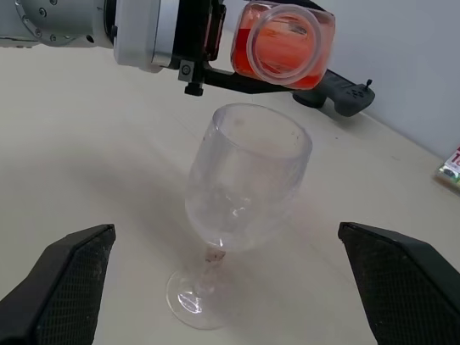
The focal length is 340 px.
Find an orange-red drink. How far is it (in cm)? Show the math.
Pixel: (270, 47)
Opposite edges: (234, 34), (329, 54)
Apparent size = sqrt((329 - 234)^2 + (54 - 34)^2) = 97 px
True size ≈ 5.9 cm
Distance from the camera = focal length * true size / apparent size = 340 * 5.9 / 97 = 20.7 cm
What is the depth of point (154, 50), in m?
0.22
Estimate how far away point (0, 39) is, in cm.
24.6
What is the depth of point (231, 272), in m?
0.33
